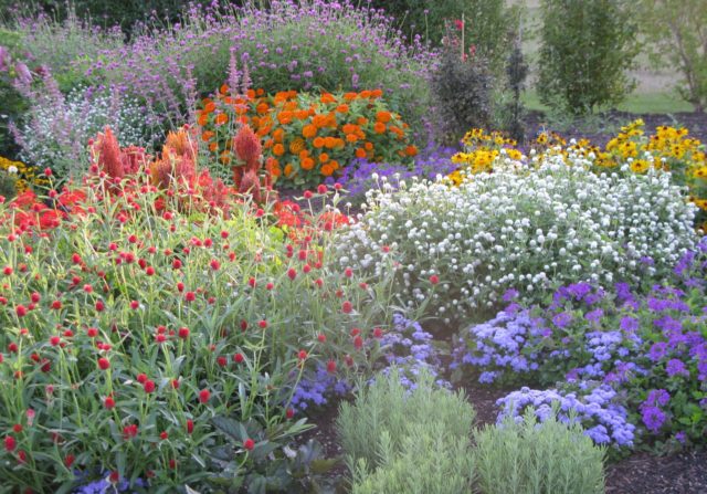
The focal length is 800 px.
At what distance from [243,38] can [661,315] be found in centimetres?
692

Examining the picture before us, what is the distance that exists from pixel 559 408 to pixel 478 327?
2.48 ft

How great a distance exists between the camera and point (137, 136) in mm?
8727

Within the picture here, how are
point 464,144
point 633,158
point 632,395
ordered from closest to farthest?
point 632,395 → point 633,158 → point 464,144

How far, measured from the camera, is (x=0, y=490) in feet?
8.78

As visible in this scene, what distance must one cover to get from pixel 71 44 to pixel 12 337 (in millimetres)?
9902

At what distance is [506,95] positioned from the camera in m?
10.6

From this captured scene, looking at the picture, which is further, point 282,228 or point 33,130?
point 33,130

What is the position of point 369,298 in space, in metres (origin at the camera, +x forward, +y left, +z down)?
(4.08, -0.08, 0.26)

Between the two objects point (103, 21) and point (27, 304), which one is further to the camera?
point (103, 21)

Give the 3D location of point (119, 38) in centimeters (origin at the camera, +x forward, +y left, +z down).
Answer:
(1316, 385, -344)

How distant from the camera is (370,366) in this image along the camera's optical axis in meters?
3.52

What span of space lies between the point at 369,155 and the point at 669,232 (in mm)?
3499

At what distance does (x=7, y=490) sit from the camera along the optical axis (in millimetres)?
2684

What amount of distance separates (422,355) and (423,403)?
2.58ft

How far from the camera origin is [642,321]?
3.77 meters

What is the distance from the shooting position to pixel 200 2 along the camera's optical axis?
14375 millimetres

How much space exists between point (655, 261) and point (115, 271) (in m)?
3.14

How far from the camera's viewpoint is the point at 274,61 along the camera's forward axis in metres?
9.20

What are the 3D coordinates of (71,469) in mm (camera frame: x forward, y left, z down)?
(2574, 909, 715)

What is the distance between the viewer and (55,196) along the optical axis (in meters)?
3.43

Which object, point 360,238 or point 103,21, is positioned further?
point 103,21

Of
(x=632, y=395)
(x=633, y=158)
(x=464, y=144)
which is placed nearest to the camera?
(x=632, y=395)
